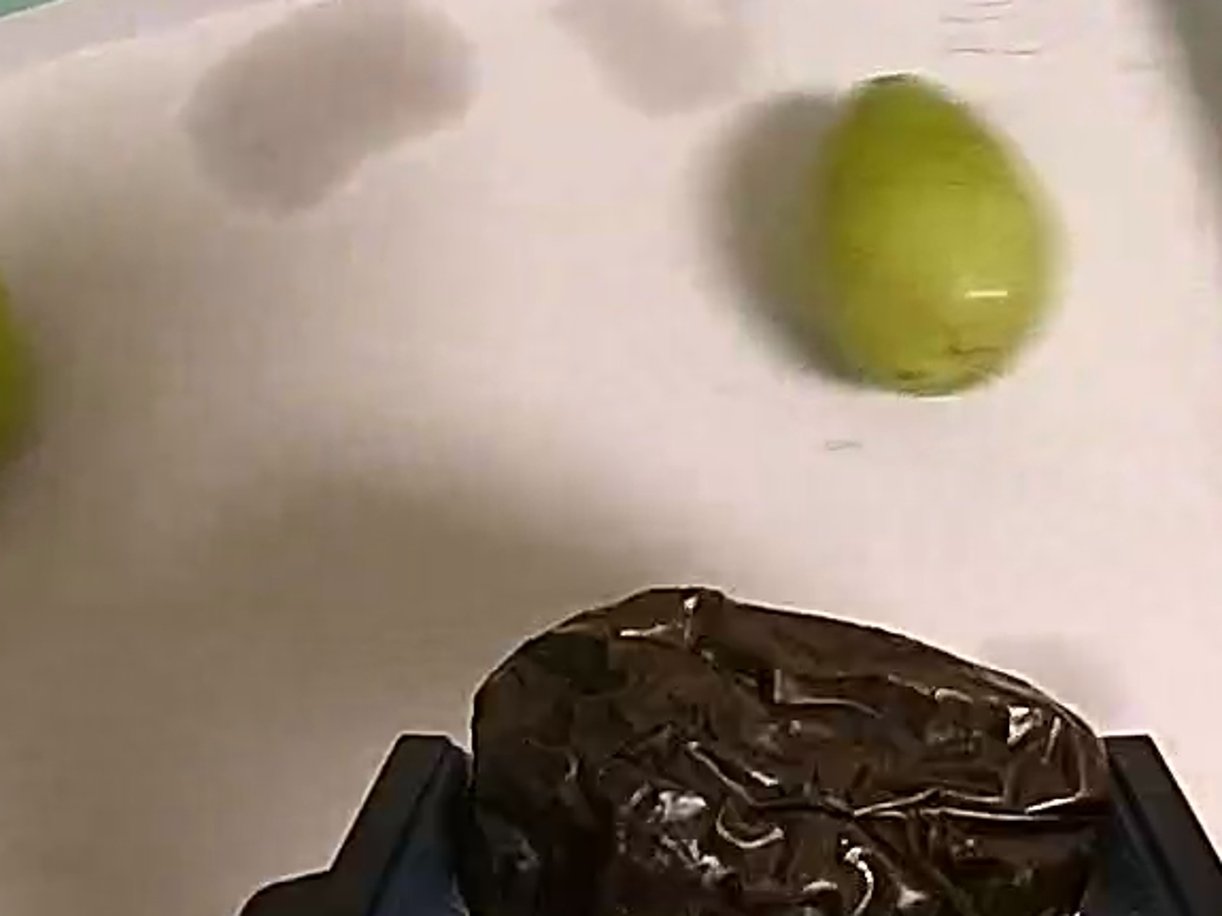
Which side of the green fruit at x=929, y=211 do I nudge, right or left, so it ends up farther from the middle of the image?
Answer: Left.
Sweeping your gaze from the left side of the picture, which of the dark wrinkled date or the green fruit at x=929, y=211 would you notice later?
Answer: The green fruit.
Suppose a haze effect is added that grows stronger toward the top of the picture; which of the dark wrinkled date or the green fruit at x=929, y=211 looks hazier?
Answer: The green fruit.
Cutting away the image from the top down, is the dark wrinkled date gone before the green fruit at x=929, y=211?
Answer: No.
